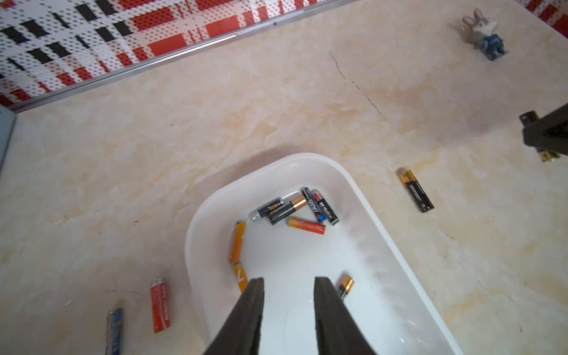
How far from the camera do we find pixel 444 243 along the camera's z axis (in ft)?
0.737

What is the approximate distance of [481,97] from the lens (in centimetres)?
29.3

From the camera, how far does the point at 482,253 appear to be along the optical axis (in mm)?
219

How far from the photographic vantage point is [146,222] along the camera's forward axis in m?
0.253

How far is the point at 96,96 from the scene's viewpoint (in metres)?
0.340

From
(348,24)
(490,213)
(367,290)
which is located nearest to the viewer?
(367,290)

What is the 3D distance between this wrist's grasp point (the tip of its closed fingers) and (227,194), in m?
0.120

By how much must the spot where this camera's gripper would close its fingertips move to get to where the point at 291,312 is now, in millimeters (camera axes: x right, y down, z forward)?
(6, 82, 109)

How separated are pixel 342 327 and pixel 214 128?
29.1 cm

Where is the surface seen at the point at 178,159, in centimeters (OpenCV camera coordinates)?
(-15.4, -2.1, 28.5)

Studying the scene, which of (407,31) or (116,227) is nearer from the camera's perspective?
(116,227)

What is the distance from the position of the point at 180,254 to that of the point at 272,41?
14.09 inches

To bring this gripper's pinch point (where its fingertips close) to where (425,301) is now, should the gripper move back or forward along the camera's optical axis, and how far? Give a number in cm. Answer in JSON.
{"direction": "forward", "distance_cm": 5.6}

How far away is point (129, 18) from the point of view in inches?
13.64

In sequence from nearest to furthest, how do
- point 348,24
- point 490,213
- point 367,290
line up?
point 367,290 → point 490,213 → point 348,24

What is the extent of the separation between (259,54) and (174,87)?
0.516ft

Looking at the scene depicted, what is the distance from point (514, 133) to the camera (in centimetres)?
26.8

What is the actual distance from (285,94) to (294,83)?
0.026 metres

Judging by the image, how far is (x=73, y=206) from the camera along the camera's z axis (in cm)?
26.6

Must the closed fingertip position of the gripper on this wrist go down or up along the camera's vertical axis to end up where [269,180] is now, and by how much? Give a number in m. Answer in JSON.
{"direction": "up", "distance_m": 0.045}

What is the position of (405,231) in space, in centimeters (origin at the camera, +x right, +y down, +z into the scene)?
(13.9, 6.1, 23.1)

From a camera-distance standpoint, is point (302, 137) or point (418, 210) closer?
point (418, 210)

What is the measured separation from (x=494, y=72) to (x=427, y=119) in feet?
0.477

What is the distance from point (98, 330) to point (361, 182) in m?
0.335

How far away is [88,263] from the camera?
0.238 m

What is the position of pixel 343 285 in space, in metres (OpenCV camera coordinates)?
(0.062, 0.109, 0.210)
